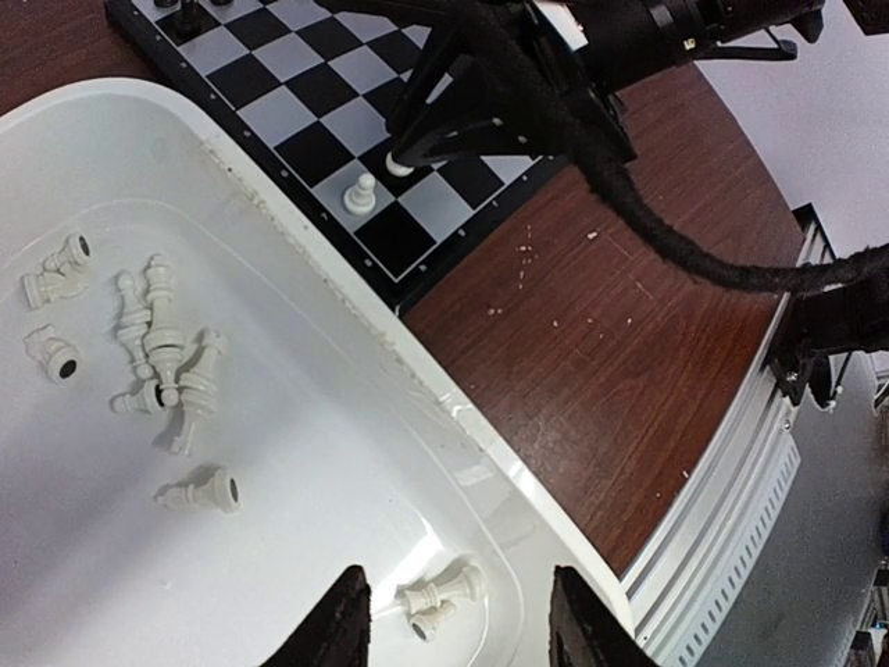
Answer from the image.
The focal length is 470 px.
Lining my fingers up with the white tray located at [363, 457] takes a sideways move of 2 inches to the left.
With respect to the gripper tips, the lateral displacement of the board located at [300, 79] is 4 inches to the left.
Laterally, the white pawn located at [199, 381] lies away from the gripper tips by 4 inches to the left.
For the fingertips to be even with the board located at [300, 79], the arm must advance 8 inches.
Looking down the gripper's axis, the fingertips are behind the white tray located at [363, 457] by 4 inches.
